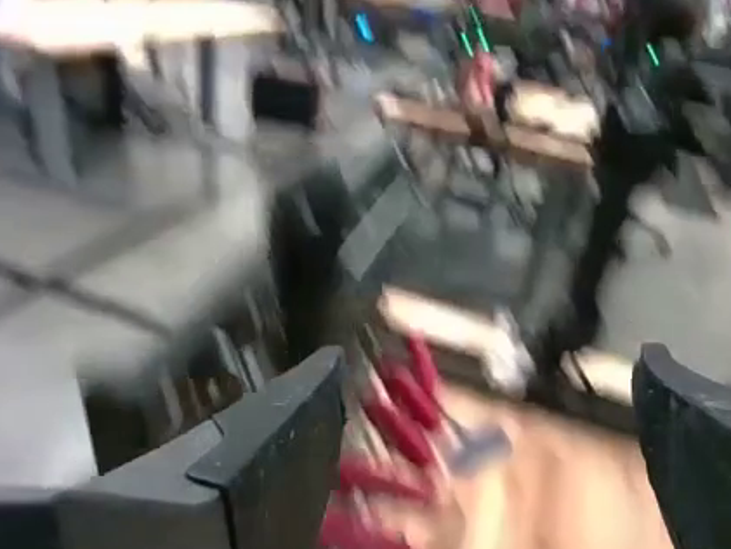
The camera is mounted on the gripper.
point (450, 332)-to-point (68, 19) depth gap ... 1.6 m.
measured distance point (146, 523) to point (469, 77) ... 2.2 m.
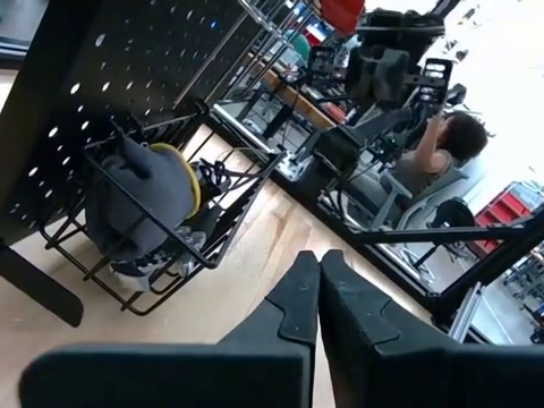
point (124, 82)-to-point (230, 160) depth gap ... 0.4 m.
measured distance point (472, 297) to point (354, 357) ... 0.7 m.
